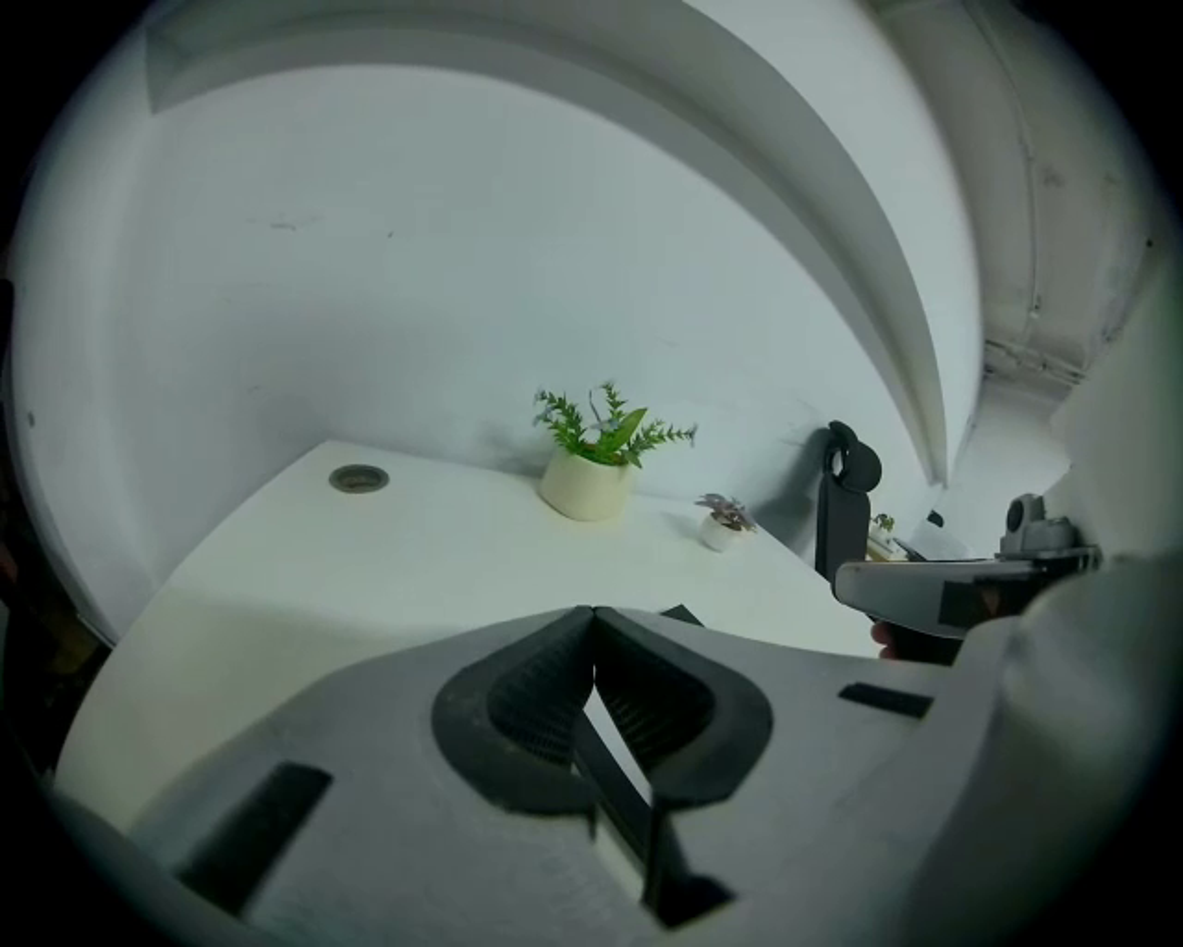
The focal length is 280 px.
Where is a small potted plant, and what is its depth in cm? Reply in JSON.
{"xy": [588, 474], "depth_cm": 33.4}
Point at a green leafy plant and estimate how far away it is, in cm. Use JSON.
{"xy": [621, 439], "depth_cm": 37.0}
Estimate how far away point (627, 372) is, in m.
0.421
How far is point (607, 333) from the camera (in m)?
0.387
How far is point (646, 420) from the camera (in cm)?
46.8
